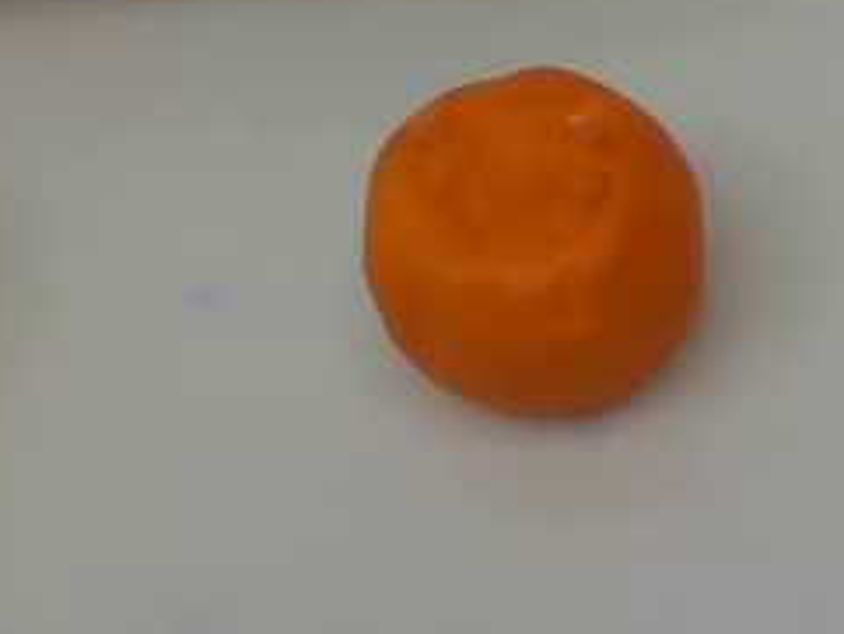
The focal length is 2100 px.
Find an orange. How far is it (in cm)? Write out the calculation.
Pixel: (534, 201)
Endpoints: (534, 71), (534, 415)
Span in the image = 415 - 71 = 344 px
True span ≈ 7.1 cm
Depth = focal length × true span / span in the image = 2100 × 7.1 / 344 = 43.3 cm
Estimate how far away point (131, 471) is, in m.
0.46
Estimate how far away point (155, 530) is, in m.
0.44
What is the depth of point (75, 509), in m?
0.45
